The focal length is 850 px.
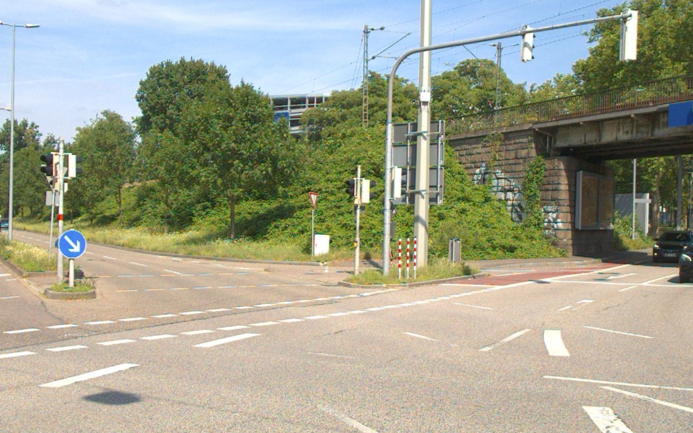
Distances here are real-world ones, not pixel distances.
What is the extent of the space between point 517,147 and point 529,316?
30023 millimetres

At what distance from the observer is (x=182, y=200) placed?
214ft

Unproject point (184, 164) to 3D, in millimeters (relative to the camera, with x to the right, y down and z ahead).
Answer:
(-8315, -2547, 43484)

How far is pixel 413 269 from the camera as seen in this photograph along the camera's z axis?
83.0ft

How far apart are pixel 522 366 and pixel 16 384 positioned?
5487mm

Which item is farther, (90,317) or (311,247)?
(311,247)

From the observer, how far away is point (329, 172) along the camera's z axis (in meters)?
51.1

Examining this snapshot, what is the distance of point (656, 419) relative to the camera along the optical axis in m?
7.12

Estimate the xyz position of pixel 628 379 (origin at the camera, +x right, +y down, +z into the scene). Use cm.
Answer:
(295, 163, 900)

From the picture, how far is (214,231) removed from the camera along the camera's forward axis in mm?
51006

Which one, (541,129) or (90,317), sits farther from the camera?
(541,129)

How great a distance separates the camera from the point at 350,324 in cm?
1357

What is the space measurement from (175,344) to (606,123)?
33.0 metres

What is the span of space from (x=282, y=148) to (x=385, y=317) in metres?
30.1

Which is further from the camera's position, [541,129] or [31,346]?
[541,129]

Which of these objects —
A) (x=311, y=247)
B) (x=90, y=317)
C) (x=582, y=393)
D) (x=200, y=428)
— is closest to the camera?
(x=200, y=428)

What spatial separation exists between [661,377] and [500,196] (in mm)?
36832

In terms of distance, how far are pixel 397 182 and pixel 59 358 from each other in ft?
49.8

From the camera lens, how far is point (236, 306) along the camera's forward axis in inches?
644

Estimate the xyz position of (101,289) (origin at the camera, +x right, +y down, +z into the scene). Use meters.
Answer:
(-5.84, 1.67, 20.02)

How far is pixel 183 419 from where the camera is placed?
6.91m

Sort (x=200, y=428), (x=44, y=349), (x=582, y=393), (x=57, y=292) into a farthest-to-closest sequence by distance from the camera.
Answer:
1. (x=57, y=292)
2. (x=44, y=349)
3. (x=582, y=393)
4. (x=200, y=428)

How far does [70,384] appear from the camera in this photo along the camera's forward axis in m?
8.38
